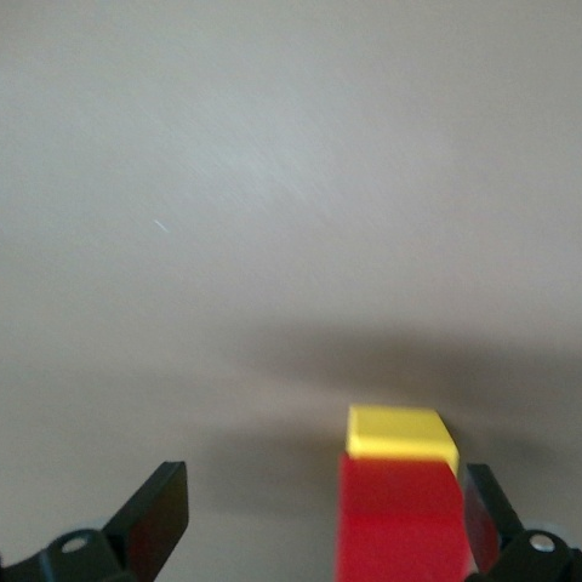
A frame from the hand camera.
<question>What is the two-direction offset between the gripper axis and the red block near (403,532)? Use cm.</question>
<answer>2.9 centimeters right, 3.3 centimeters down</answer>
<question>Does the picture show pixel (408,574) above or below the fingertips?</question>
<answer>below</answer>
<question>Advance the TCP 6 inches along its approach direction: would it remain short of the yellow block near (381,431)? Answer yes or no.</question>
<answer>no</answer>
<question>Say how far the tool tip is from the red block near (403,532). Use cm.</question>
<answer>about 4.7 centimeters</answer>
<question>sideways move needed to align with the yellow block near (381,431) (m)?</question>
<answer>0.023 meters right</answer>
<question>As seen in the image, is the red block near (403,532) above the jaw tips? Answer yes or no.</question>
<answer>no</answer>
